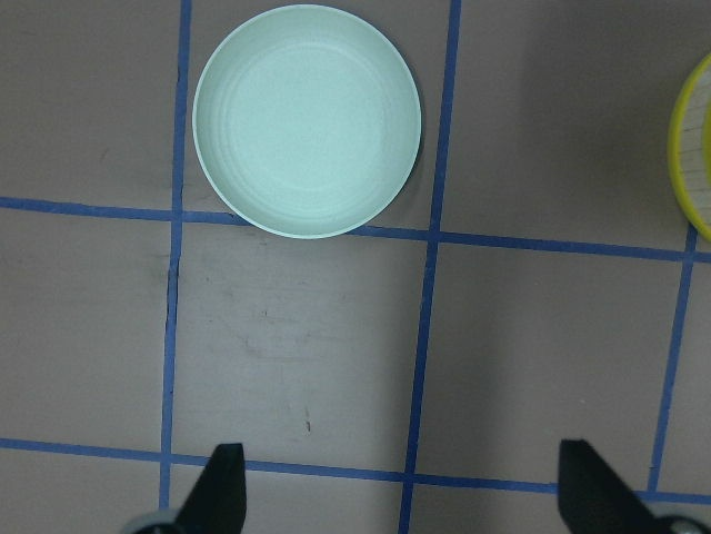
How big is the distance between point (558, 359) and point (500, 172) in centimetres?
18.8

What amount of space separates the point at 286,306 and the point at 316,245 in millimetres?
66

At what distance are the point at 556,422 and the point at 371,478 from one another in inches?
7.46

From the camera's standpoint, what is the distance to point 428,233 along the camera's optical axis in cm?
48.4

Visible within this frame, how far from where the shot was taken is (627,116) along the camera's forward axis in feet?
1.54

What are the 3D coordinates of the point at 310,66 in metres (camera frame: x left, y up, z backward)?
(0.045, 0.181, -0.465)

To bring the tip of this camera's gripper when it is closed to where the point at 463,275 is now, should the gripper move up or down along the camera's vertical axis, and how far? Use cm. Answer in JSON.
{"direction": "up", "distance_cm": 5.0}

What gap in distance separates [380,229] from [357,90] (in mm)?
128

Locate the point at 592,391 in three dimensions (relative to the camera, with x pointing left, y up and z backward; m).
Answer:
(-0.225, -0.121, -0.498)

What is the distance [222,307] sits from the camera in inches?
19.42

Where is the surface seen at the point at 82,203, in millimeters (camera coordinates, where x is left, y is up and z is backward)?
(262, 59, -483)

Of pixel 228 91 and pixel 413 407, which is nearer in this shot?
pixel 228 91

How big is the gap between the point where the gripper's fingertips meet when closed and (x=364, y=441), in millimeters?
364

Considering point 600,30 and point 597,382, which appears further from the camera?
point 597,382

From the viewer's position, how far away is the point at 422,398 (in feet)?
1.65

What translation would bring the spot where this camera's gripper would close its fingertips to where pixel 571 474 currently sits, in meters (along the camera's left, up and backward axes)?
(-0.045, 0.002, 0.022)

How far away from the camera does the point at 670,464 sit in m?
0.51

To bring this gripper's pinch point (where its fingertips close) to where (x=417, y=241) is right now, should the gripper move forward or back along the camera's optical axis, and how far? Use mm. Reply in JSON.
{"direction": "forward", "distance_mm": 324}

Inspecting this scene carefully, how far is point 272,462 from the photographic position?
1.672 ft

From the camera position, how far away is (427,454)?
507 mm

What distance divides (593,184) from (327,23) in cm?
28.3

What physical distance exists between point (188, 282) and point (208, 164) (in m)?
0.11

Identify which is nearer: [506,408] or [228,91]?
[228,91]

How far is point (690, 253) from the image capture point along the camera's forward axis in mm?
483

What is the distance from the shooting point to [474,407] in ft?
1.65
